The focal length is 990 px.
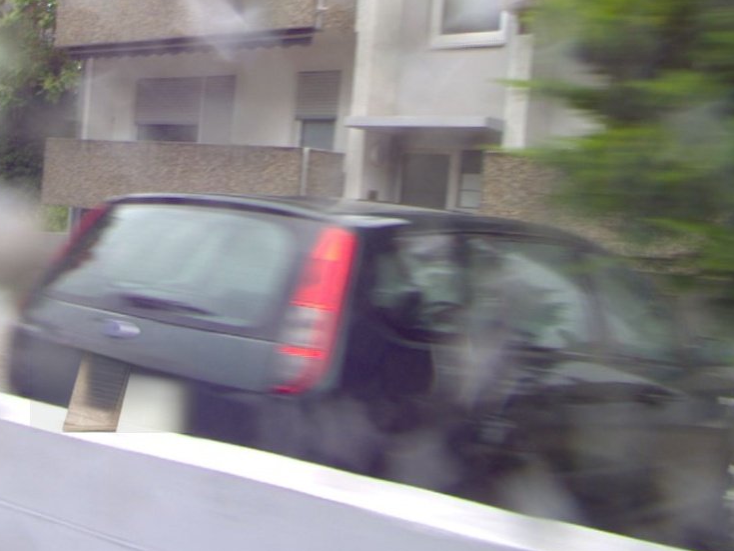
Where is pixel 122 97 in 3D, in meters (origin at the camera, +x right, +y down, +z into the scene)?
(-4.67, -3.29, 18.36)

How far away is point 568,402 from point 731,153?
69cm

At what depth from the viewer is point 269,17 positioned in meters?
14.1

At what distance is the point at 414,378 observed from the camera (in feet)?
9.85

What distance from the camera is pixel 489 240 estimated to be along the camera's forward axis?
474 inches

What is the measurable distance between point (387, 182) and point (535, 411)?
11.6 meters

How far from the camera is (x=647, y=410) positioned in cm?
253

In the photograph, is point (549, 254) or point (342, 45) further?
point (342, 45)

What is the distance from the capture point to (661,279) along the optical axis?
2.70 meters

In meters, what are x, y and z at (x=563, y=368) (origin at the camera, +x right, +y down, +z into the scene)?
(0.48, 0.22, 2.67)

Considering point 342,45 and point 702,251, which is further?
point 342,45

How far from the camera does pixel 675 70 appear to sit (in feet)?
9.14

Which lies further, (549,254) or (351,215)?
(351,215)

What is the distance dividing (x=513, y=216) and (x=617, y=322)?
364 inches

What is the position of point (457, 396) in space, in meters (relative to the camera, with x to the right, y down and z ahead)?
(0.26, 0.35, 3.16)

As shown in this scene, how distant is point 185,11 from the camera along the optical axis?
15.1 meters

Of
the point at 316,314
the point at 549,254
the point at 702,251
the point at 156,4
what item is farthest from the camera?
the point at 156,4

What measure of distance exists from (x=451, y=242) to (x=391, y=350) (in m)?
11.3

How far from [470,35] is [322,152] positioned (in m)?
2.99

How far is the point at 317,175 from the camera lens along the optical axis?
14.0m

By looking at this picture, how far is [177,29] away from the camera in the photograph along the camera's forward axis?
15.2m

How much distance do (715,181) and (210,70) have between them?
1533 cm

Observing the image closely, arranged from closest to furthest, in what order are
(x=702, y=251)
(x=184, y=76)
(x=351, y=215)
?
(x=702, y=251), (x=351, y=215), (x=184, y=76)
